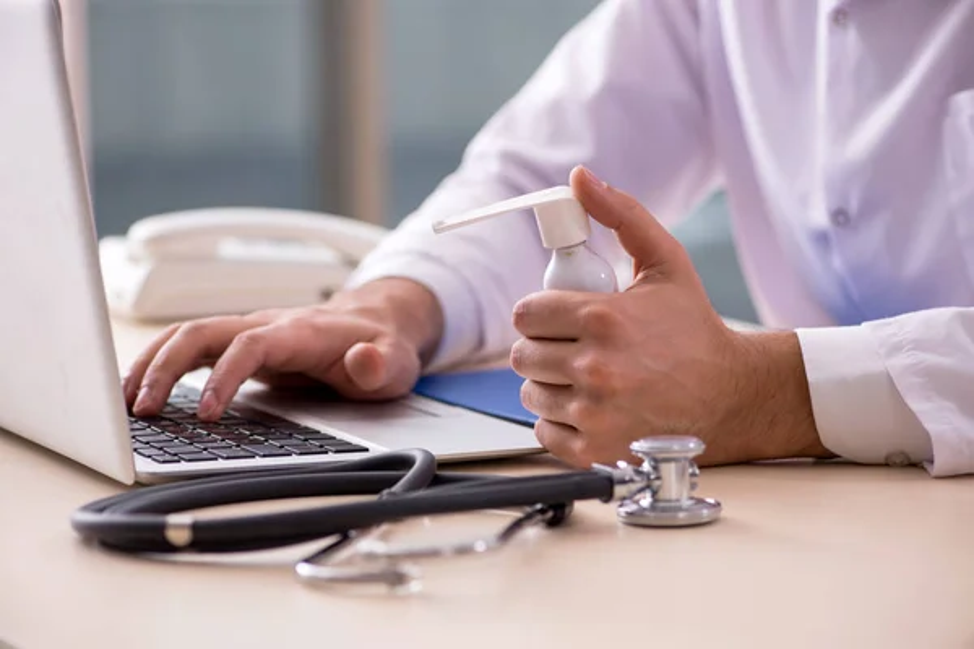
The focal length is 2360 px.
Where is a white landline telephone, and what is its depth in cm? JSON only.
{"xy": [229, 260], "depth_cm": 190.1}
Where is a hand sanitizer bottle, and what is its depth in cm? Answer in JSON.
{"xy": [554, 237], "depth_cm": 121.2}
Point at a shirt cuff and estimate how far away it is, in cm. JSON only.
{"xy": [859, 399], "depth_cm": 125.8}
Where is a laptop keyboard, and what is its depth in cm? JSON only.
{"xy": [226, 435], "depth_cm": 127.8}
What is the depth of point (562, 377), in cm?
123.7
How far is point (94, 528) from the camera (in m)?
1.063
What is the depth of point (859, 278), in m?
1.598
